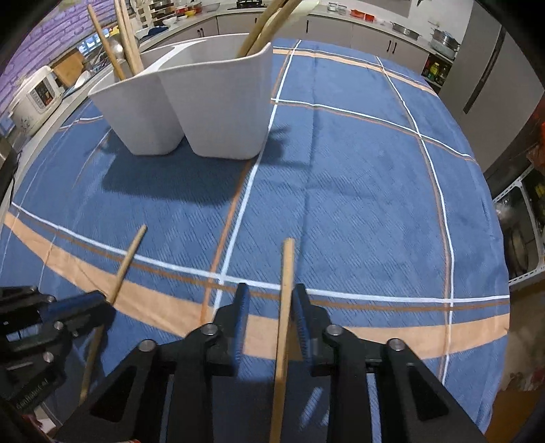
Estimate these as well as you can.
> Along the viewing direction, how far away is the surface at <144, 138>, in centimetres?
14.9 cm.
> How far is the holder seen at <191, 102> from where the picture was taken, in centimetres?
10.9 cm.
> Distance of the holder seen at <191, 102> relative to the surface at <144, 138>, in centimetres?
7.3 cm.
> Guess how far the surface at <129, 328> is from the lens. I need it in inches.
4.6 in.
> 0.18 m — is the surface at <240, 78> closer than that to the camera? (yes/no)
Yes.
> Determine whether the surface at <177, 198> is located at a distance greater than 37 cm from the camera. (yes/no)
No.
